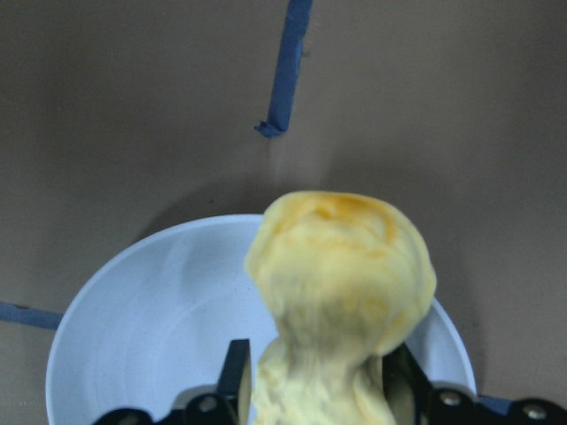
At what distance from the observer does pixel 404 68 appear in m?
0.179

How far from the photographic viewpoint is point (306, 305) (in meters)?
0.132

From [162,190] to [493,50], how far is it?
16.0cm

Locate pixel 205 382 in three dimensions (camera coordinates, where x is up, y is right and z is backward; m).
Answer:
(-0.089, -0.041, -0.215)

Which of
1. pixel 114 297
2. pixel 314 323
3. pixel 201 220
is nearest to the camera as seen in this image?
pixel 314 323

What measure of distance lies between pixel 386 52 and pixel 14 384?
259 mm

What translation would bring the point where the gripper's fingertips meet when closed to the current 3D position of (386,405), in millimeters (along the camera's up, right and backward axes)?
(-8, 23, 19)

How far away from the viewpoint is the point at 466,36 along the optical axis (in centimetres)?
17.5

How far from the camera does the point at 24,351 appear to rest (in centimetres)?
22.1

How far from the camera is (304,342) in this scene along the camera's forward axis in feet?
0.444

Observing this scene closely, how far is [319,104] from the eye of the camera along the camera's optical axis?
0.603 ft

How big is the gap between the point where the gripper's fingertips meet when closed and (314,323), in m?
0.035

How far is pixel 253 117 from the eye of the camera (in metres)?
0.187

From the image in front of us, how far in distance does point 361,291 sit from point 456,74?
4.33 inches

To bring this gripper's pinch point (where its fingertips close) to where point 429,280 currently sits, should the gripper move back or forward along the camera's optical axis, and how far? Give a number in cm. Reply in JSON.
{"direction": "back", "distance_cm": 2.0}

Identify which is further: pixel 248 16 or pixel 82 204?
pixel 82 204

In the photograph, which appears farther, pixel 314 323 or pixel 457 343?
pixel 457 343

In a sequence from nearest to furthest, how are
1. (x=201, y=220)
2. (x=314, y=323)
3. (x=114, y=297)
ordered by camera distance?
(x=314, y=323), (x=201, y=220), (x=114, y=297)

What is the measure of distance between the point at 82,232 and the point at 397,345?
15.7 centimetres

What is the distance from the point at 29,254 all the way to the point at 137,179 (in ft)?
0.233

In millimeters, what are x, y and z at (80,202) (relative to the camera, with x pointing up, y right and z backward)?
(5, -100, -200)

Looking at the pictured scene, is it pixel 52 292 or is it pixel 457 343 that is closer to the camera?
pixel 457 343

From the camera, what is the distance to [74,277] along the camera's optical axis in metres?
0.210

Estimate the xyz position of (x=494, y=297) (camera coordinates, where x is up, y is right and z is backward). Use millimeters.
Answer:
(-42, 102, -200)

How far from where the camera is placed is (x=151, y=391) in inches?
8.49

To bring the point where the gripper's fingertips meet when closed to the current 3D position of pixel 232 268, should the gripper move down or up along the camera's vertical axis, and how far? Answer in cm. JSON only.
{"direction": "up", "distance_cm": 3.1}

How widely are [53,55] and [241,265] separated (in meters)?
0.128
